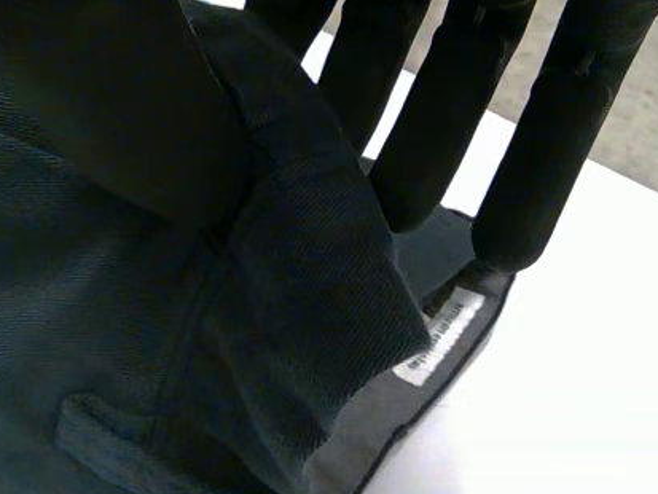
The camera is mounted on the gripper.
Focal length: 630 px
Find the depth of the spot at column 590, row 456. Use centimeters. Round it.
About 30 centimeters.

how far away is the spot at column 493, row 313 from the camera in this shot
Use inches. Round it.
About 14 inches.

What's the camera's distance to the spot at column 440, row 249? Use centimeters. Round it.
About 41 centimeters.

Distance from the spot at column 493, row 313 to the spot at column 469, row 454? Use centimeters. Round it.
About 11 centimeters.

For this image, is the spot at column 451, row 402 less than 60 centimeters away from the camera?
Yes.

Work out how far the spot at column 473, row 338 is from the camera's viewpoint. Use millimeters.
About 346 millimeters.

